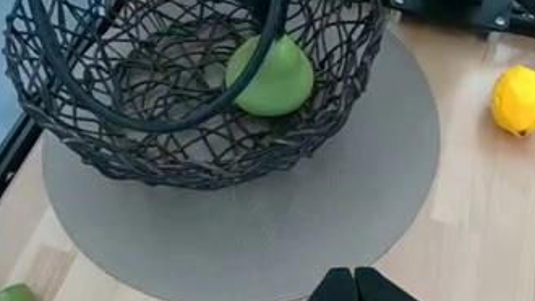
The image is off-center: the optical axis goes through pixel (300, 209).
Estimate the yellow lemon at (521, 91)'s position minus the fingertip point, component-wise along the camera axes x right, y down, z forward, in metres.
Answer: [0.190, -0.122, 0.362]
